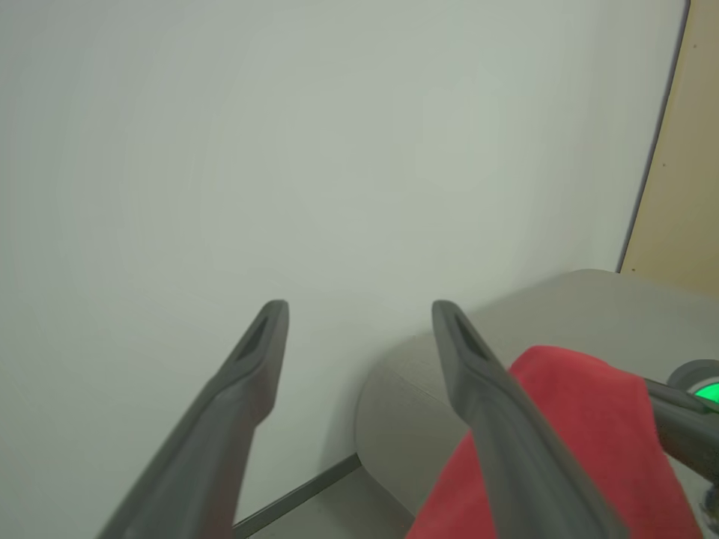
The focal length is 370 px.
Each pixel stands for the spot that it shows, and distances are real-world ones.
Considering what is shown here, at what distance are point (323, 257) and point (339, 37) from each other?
327mm

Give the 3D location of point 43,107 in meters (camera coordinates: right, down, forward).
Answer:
(-0.303, -0.155, 0.339)

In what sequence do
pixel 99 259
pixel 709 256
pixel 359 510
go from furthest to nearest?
pixel 709 256, pixel 359 510, pixel 99 259

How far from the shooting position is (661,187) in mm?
1465

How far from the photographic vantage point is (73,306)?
0.41m

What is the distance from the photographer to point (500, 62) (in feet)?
2.42

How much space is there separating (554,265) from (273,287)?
104.1 cm

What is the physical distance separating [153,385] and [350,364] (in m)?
0.35

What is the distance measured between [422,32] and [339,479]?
0.90 meters

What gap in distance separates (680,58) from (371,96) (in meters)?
1.56

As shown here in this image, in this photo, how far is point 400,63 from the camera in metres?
0.58

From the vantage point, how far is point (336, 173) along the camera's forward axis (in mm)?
571

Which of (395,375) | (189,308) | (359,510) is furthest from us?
(359,510)

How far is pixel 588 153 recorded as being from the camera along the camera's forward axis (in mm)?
1155

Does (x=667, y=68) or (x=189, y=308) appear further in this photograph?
(x=667, y=68)

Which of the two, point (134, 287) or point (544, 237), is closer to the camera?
point (134, 287)

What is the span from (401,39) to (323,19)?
0.15 metres

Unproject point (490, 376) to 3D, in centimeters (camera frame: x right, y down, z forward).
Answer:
(2.9, 2.4, 8.0)

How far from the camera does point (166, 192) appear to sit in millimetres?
431

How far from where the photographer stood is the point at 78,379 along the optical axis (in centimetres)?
42.9

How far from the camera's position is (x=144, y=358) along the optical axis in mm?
471

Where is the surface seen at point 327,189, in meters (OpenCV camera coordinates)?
(-0.049, -0.125, 0.569)
